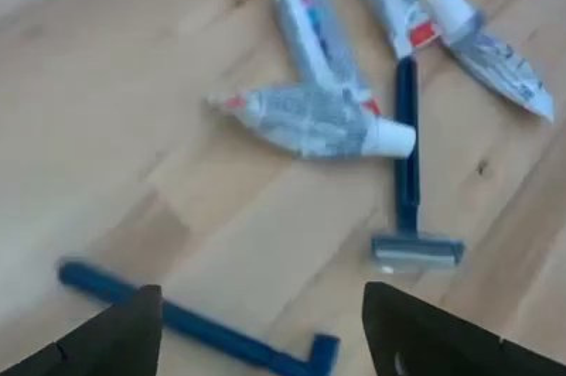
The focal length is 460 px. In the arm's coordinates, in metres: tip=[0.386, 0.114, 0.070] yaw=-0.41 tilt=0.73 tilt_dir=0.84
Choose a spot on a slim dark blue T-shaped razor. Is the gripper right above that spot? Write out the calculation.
Slim dark blue T-shaped razor: at (222, 341)
Where the gripper would land: (199, 326)
Error right in the picture ~ 0.009 m
Error up in the picture ~ -0.005 m
Picture right, in the arm's axes = (cos(yaw), sin(yaw)) = (cos(-0.41), sin(-0.41)) = (0.917, -0.399)
Picture up, in the arm's axes = (-sin(yaw), cos(yaw)) = (0.399, 0.917)
Move = error right * picture right + error up * picture up = 0.009 * (0.917, -0.399) + (-0.005) * (0.399, 0.917) = (0.006, -0.008) m
New position = tip + move = (0.386, 0.114) + (0.006, -0.008) = (0.392, 0.106) m
Length of the move = sqrt(0.006**2 + (-0.008)**2) = 0.010 m
Lined up (within 0.02 m)? 0.010 < 0.02, so yes
